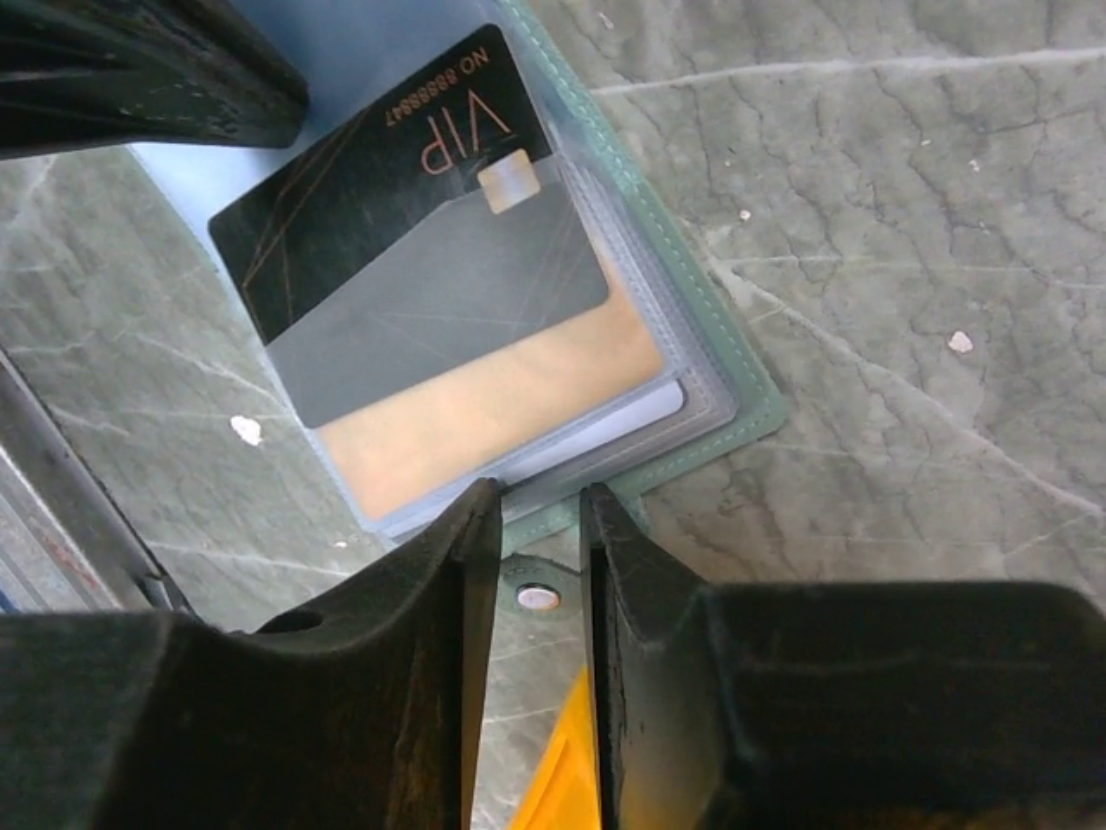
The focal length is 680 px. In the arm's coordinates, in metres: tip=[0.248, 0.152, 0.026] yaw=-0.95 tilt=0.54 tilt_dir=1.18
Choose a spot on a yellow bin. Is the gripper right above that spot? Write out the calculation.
Yellow bin: pixel (562, 799)
Going straight down, the gripper lands at: (551, 486)
Error right in the image ≈ 0.009 m
Error up in the image ≈ -0.074 m
Image right, in the arm's axes = (cos(yaw), sin(yaw)) = (cos(-0.95), sin(-0.95)) = (0.582, -0.813)
Image up, in the arm's axes = (-sin(yaw), cos(yaw)) = (0.813, 0.582)
Move = error right × image right + error up × image up = 0.009 × (0.582, -0.813) + (-0.074) × (0.813, 0.582) = (-0.055, -0.050) m
New position = tip + move = (0.248, 0.152) + (-0.055, -0.050) = (0.193, 0.102) m
Length of the move = √((-0.055)² + (-0.050)²) = 0.074 m
Lined up (within 0.02 m)? 0.074 ≥ 0.02, so no
